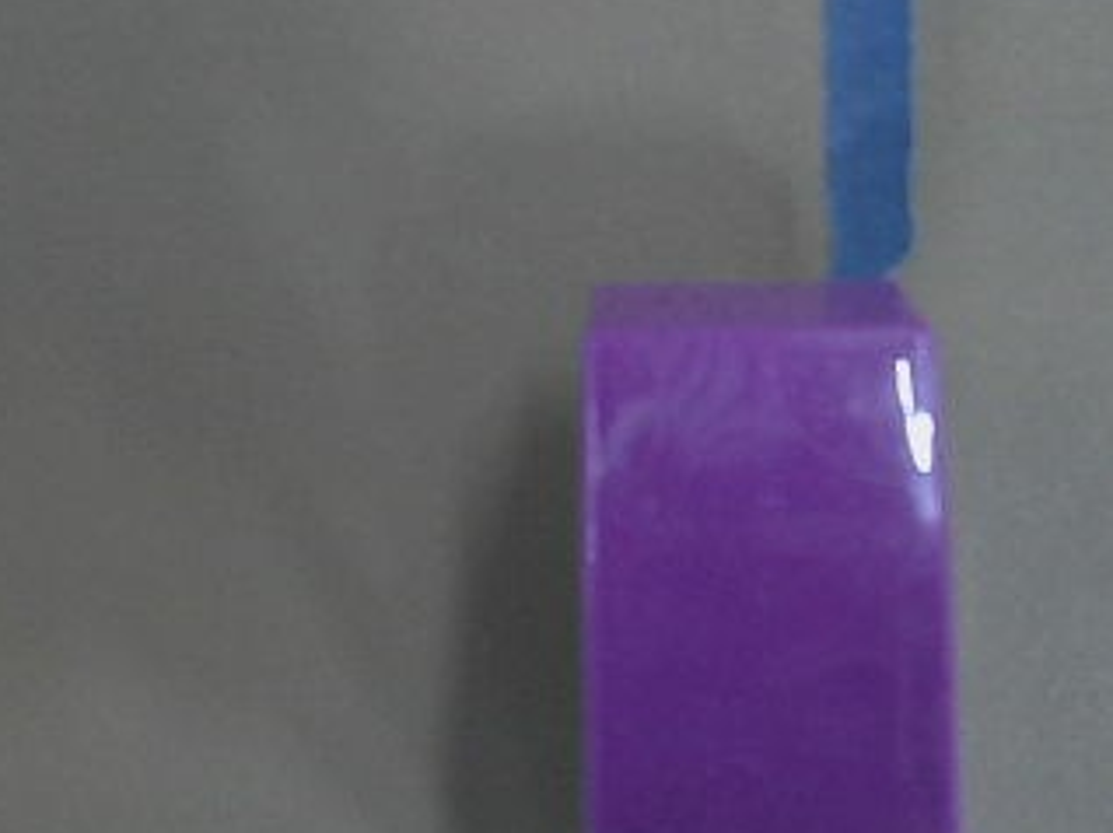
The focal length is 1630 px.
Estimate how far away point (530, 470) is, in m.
0.185
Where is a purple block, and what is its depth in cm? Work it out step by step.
Position in the image: (771, 603)
Endpoints: (589, 667), (950, 662)
Size in the image = sqrt((950 - 589)^2 + (667 - 662)^2) = 361 px
True size ≈ 3.0 cm
Distance = focal length * true size / size in the image = 1630 * 3.0 / 361 = 13.5 cm
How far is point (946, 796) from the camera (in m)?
0.135
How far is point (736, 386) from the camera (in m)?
0.137
